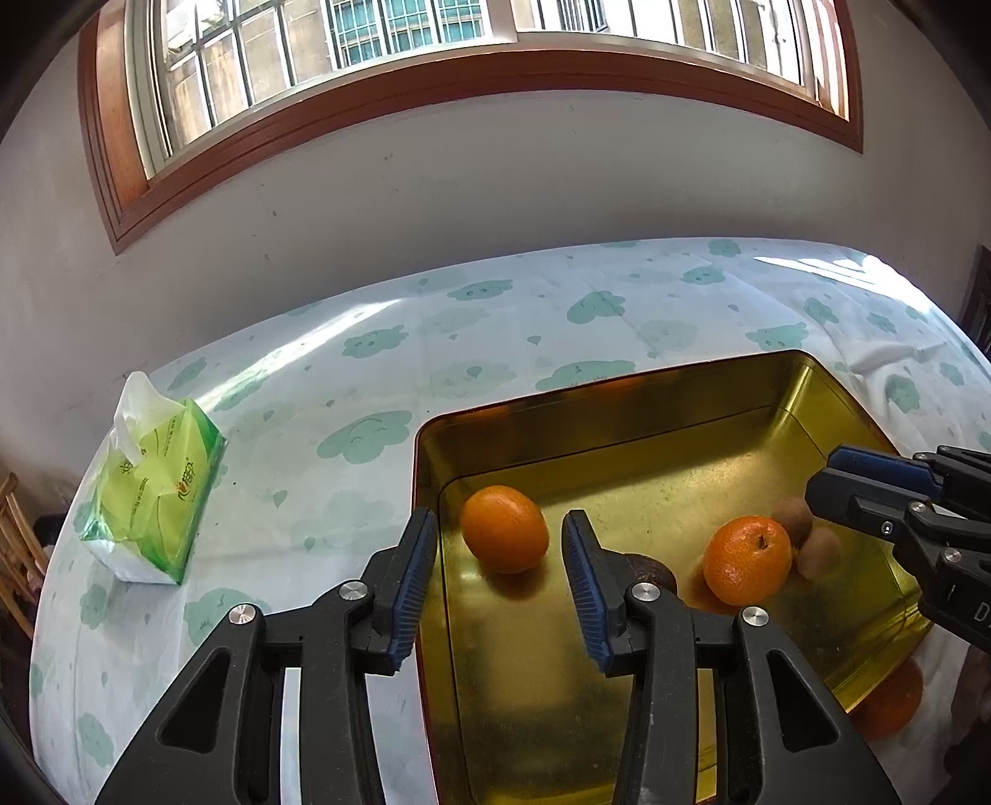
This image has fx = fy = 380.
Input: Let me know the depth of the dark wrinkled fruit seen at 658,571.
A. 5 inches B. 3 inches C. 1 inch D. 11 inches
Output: A
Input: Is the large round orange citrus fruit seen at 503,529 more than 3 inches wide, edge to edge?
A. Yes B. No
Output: B
